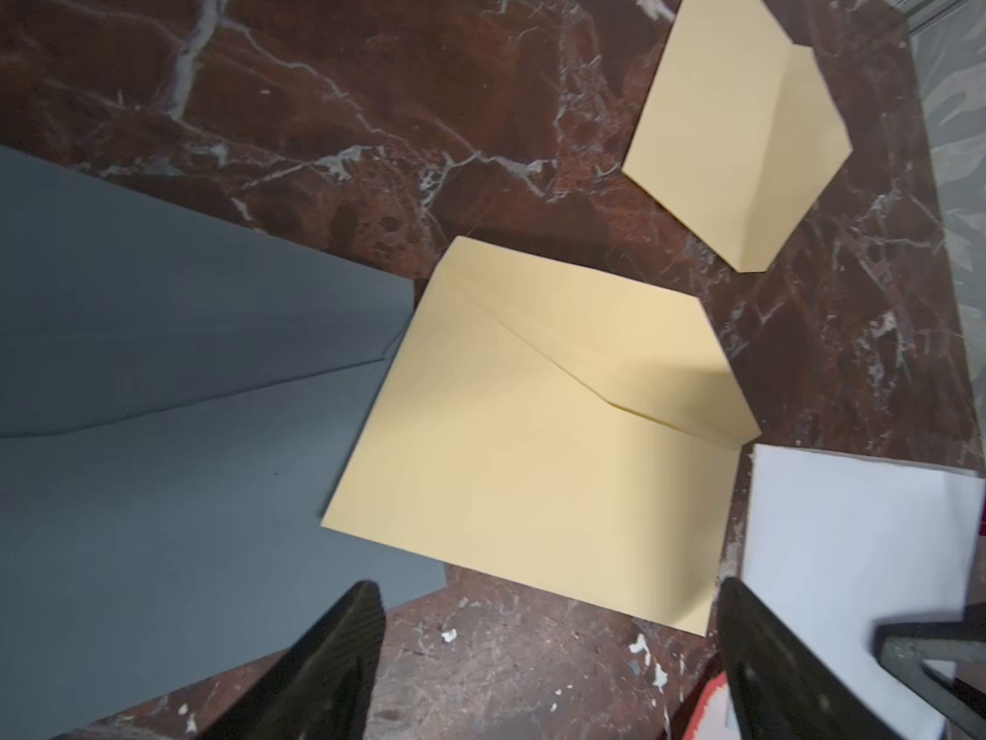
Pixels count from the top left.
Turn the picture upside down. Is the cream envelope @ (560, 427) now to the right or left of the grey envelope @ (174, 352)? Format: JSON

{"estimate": "left"}

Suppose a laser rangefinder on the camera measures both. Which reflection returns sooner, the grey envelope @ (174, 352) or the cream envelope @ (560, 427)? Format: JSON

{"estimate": "the grey envelope"}

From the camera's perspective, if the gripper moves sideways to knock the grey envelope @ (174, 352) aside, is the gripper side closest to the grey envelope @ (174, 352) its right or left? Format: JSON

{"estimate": "left"}

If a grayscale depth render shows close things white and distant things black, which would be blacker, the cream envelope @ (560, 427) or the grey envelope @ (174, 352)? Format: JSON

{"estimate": "the cream envelope"}

